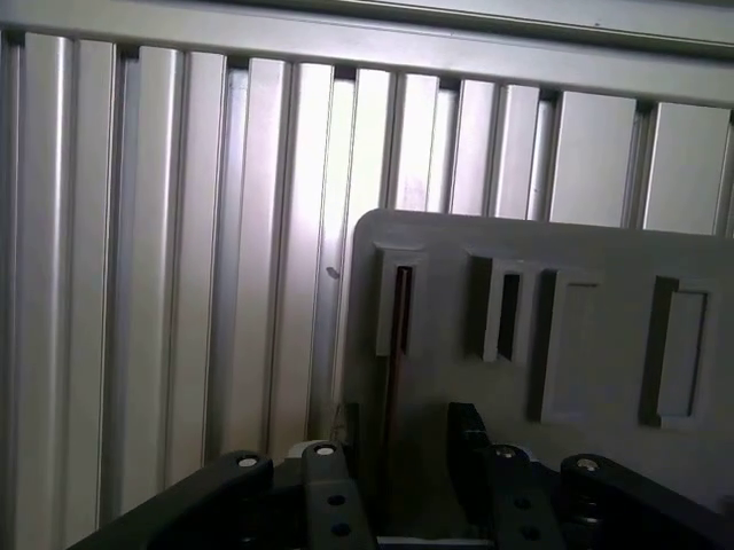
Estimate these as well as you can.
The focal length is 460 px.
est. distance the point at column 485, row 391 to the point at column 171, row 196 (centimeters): 14.0
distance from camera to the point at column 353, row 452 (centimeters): 12.1
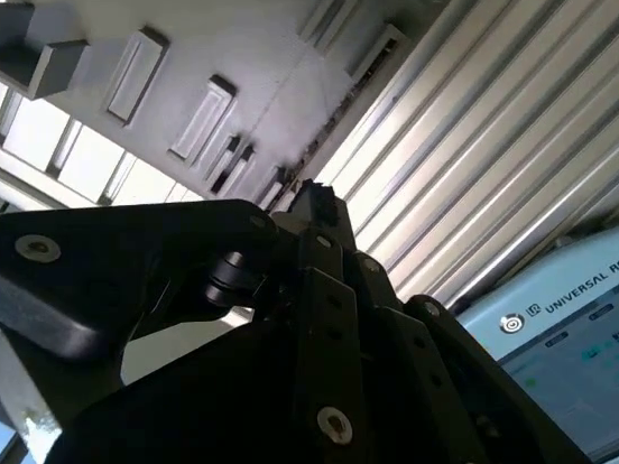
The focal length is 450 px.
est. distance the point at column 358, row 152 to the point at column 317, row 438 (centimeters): 25.3
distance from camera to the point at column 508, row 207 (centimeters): 31.4
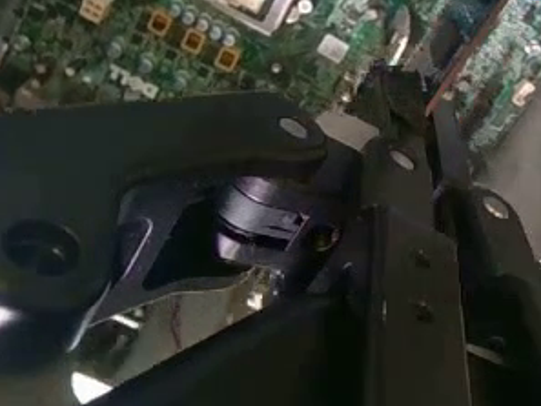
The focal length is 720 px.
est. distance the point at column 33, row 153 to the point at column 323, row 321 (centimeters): 3.7
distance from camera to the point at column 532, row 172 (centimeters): 32.2
